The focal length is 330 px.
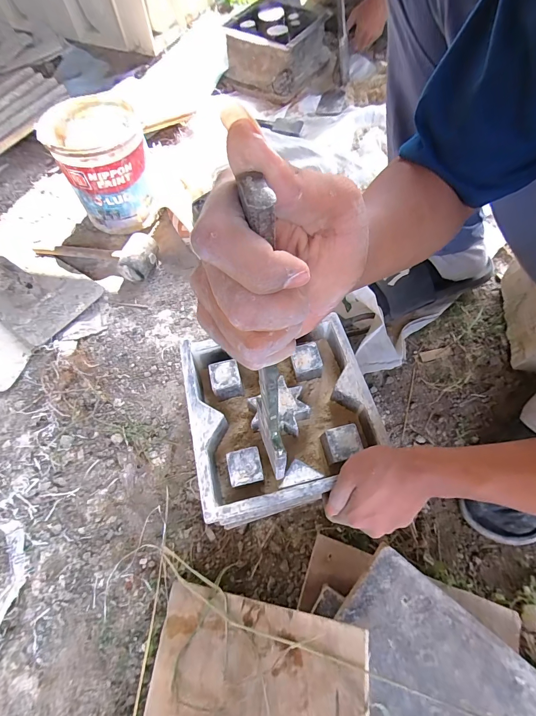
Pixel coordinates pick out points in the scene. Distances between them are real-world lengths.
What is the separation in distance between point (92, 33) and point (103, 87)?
25.4 cm

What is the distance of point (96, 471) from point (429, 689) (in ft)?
1.625

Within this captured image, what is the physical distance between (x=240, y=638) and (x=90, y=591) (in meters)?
0.223

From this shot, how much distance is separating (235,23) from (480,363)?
3.590ft

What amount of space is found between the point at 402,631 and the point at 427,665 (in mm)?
35

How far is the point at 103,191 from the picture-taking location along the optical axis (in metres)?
0.647

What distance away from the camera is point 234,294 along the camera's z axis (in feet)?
0.442

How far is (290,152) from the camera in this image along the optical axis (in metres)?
0.799

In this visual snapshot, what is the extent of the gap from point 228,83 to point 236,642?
1268mm

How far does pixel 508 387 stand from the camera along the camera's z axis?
540 mm

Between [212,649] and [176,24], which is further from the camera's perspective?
[176,24]

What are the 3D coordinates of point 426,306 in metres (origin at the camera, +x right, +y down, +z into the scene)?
(0.289, -0.094, 0.608)

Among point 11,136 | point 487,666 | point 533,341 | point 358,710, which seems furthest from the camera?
point 11,136

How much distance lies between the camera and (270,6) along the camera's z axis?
3.208ft

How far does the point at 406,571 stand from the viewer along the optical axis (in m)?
0.386

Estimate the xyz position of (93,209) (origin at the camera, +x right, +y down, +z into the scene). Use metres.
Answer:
(-0.358, -0.305, 0.684)

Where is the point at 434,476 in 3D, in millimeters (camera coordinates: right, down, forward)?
(162, 115, 324)

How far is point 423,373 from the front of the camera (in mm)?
574

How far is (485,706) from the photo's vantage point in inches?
13.03

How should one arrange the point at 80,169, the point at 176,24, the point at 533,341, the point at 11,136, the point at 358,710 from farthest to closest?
the point at 176,24, the point at 11,136, the point at 80,169, the point at 533,341, the point at 358,710

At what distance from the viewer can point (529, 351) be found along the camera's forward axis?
507 millimetres

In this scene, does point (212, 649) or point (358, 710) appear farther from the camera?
point (212, 649)

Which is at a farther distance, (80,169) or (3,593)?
(80,169)
